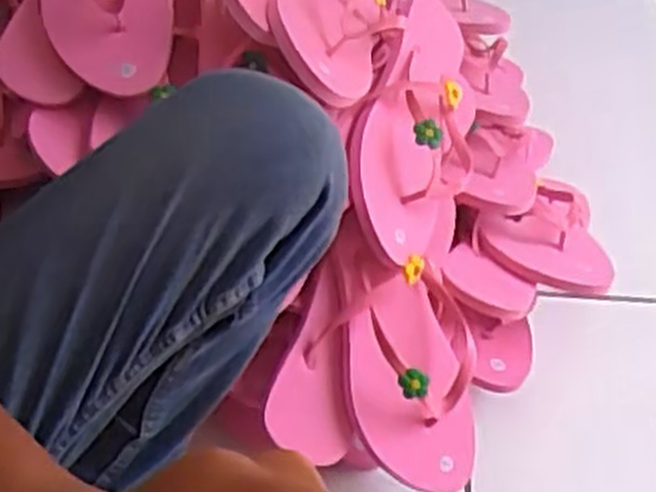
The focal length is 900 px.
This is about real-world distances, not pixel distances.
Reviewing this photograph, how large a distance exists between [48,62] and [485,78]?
1.334 ft

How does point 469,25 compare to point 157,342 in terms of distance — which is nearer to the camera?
point 157,342

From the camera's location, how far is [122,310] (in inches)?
17.81

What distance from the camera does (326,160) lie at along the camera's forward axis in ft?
1.489

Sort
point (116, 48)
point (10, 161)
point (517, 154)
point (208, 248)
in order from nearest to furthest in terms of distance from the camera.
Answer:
1. point (208, 248)
2. point (116, 48)
3. point (10, 161)
4. point (517, 154)

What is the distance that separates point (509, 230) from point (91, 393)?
0.423 metres

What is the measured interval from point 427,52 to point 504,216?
0.492 ft

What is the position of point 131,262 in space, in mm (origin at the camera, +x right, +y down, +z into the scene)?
(-99, 9, 446)

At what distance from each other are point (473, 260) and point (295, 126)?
36.3cm

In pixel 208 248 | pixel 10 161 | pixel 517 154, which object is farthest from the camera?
pixel 517 154

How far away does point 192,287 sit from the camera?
1.513 feet

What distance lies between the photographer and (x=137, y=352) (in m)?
0.471

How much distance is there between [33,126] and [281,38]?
0.648 feet

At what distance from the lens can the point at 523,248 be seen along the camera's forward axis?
783mm

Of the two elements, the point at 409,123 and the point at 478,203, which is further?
the point at 478,203

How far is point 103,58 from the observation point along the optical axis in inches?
24.76

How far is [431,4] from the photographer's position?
2.499 ft

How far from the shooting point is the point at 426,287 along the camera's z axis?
708 mm

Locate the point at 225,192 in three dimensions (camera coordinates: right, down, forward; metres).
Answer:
(-0.050, -0.026, 0.440)

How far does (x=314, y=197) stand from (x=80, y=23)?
10.45 inches

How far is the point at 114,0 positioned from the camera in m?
0.613

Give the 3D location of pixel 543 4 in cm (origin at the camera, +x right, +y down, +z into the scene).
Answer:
(24.9, -28.1, 106.1)
